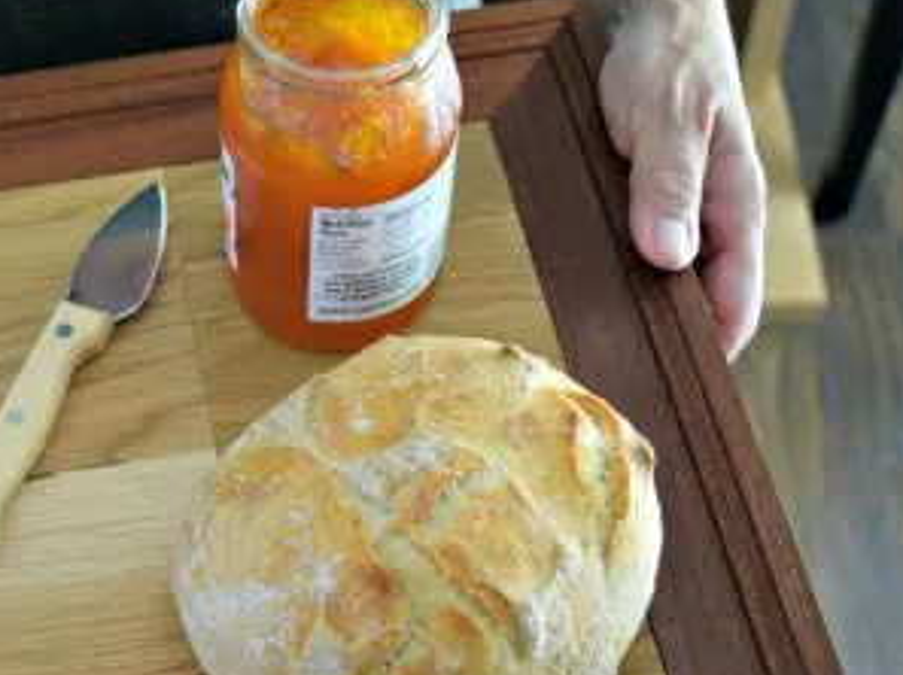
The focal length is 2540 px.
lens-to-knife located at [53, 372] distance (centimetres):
90.8
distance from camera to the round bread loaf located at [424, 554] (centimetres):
79.6
